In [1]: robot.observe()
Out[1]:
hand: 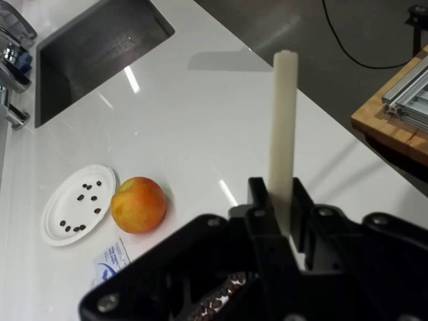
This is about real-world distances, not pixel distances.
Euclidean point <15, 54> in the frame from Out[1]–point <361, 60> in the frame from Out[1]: 1.69 meters
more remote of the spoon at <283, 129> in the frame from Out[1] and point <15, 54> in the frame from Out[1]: Point <15, 54> in the frame from Out[1]
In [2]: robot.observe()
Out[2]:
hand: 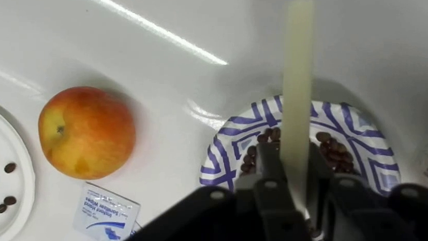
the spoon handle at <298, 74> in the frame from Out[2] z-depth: 0.16 meters
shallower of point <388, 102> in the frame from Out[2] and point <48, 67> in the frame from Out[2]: Point <388, 102> in the frame from Out[2]
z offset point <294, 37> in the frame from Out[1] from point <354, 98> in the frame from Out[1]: 0.50 meters
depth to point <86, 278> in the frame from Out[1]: 0.47 meters
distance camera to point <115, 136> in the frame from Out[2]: 0.30 meters
